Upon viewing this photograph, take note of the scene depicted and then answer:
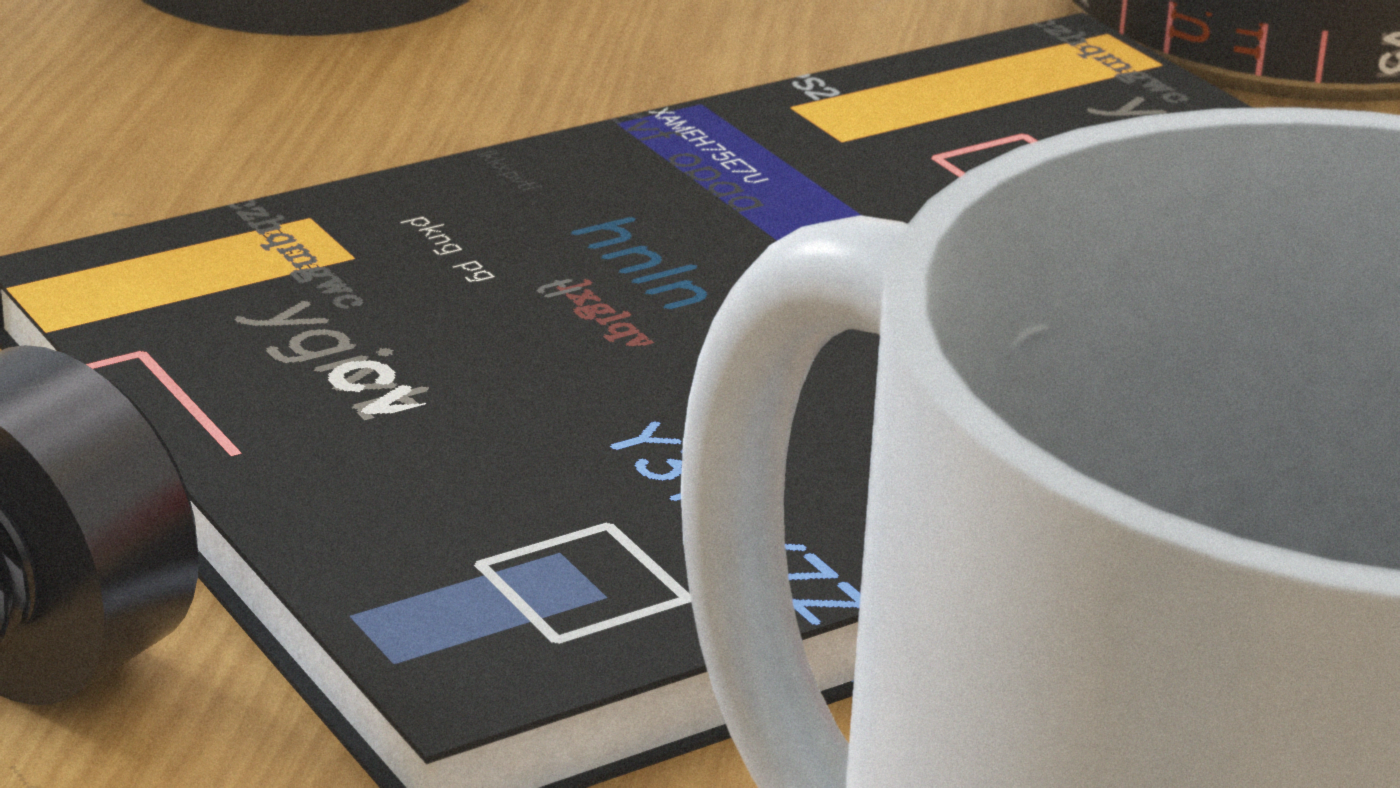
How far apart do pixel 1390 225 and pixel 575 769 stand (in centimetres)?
12.1

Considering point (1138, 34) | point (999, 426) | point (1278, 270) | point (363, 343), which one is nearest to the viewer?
point (999, 426)

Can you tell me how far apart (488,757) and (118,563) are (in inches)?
1.79

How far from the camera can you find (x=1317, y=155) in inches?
10.30

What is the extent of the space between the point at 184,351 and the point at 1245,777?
22.3cm

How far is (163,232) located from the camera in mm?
432

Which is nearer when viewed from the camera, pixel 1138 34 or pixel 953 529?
pixel 953 529

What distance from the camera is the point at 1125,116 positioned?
0.478 m

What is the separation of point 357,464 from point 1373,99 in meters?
0.212

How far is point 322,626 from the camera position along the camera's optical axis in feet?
1.145

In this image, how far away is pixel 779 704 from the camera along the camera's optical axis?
29.9cm

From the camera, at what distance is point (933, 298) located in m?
0.241

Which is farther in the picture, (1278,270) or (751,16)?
(751,16)

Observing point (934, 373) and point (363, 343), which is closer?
point (934, 373)

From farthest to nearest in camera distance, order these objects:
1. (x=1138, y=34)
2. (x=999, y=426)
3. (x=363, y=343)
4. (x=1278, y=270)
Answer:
1. (x=1138, y=34)
2. (x=363, y=343)
3. (x=1278, y=270)
4. (x=999, y=426)

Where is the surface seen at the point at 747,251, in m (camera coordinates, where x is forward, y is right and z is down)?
(0.434, 0.007, -0.020)

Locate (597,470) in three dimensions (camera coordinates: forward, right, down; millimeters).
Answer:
(381, -13, 9)

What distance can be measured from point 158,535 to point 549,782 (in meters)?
0.051

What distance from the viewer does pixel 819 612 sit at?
0.355m

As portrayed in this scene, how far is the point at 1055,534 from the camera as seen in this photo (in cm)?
20.8

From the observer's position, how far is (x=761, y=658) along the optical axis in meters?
0.298

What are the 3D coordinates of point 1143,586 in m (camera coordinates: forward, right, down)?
(0.205, 0.029, 0.013)

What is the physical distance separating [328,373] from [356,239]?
0.038 metres
